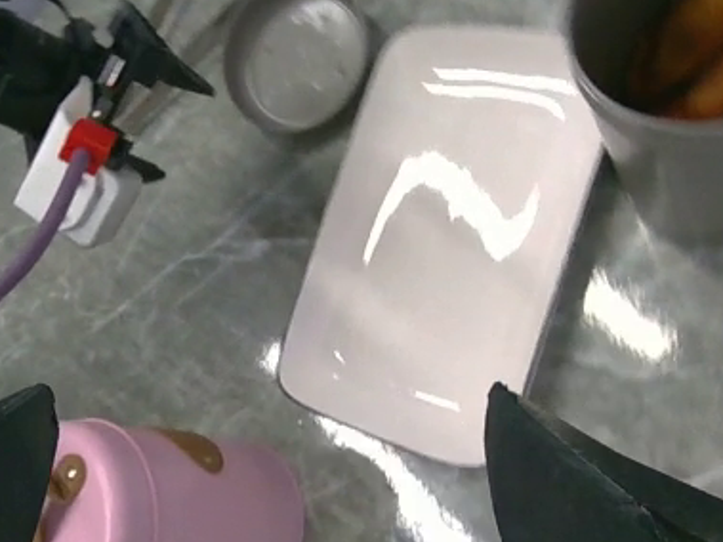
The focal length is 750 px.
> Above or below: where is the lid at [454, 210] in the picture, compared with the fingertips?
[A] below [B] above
B
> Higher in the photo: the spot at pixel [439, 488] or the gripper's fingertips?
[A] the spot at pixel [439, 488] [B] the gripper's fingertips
B
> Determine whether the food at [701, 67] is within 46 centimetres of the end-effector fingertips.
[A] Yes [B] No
A
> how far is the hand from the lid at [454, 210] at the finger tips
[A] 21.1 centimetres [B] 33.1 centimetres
B
